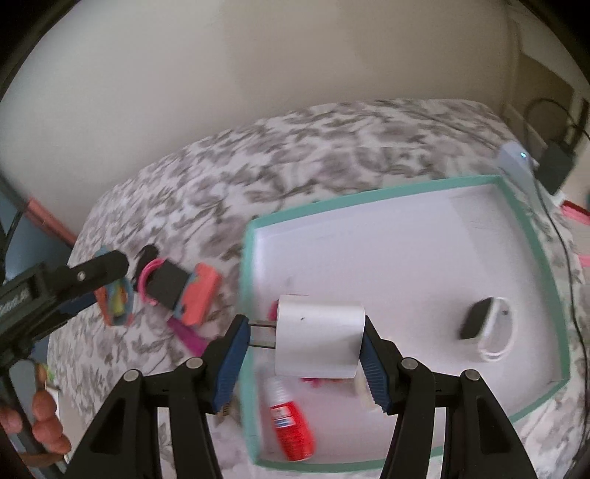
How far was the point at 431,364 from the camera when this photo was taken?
0.15 meters

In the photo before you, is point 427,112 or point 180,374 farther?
point 427,112

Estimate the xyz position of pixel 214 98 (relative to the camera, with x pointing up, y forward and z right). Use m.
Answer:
(0.366, 0.392, -0.193)

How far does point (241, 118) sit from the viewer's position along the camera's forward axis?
440 millimetres

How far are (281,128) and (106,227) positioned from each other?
1.729 feet

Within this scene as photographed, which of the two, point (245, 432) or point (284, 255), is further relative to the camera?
point (284, 255)

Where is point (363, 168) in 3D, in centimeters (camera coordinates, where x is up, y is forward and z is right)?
(11.4, 26.0, 8.1)

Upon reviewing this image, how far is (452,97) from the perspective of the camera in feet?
1.01

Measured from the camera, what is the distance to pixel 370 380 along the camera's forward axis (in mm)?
82

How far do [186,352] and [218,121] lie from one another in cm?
49.6

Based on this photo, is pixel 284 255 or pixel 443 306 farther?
pixel 284 255

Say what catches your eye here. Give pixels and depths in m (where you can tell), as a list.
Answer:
- white wall charger [317,337]: 0.101 m
- red-capped glue bottle [291,424]: 0.141 m
- tray [531,236]

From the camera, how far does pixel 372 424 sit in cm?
13.9

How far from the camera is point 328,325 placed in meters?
0.10

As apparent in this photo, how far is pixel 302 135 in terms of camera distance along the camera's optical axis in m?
0.33

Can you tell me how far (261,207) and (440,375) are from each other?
10.17 inches

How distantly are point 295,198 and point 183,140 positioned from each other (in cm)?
44.7

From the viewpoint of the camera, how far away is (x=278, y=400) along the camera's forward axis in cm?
15.5
